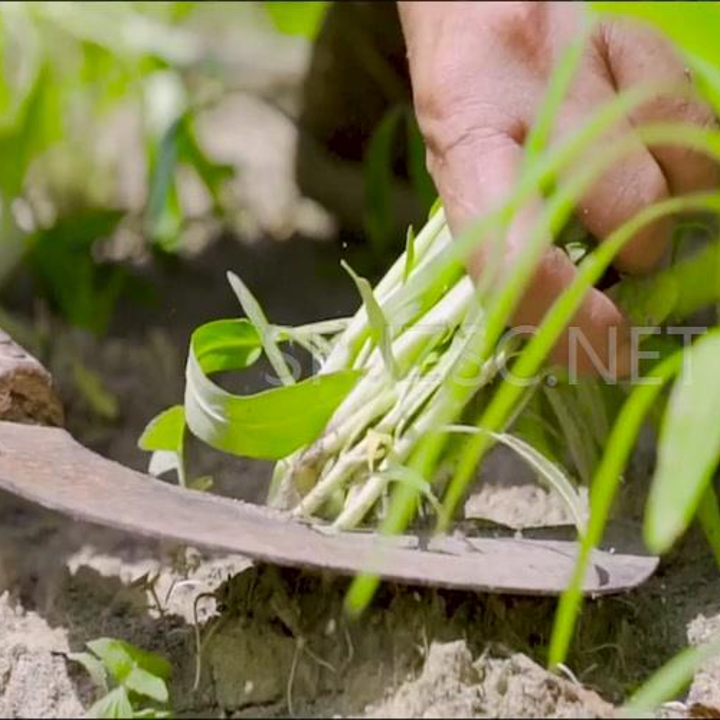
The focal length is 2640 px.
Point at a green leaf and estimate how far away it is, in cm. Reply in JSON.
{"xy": [608, 496], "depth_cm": 60.4}
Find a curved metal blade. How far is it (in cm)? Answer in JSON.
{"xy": [271, 530], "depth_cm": 73.4}
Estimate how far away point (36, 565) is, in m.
0.84
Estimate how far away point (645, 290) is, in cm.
79.6
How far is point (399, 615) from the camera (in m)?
0.74
